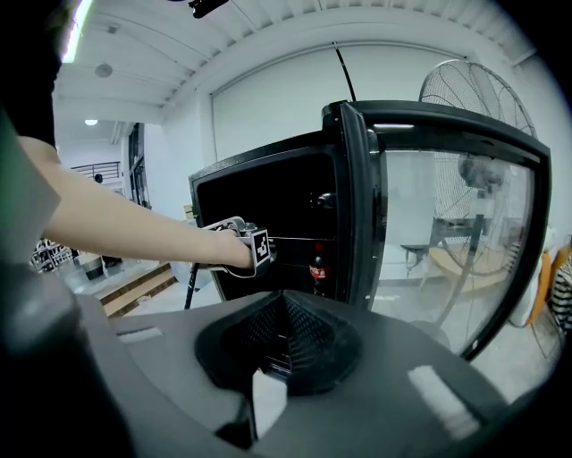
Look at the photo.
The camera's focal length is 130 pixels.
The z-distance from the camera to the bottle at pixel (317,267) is 34cm.
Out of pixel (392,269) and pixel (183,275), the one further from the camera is pixel (183,275).
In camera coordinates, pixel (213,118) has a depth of 165cm.
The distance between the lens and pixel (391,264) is 103cm.
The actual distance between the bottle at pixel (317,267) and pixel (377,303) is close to 99cm.
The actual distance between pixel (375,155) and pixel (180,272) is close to 219cm.
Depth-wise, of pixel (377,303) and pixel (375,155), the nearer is pixel (375,155).
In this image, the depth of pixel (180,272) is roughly 154cm.
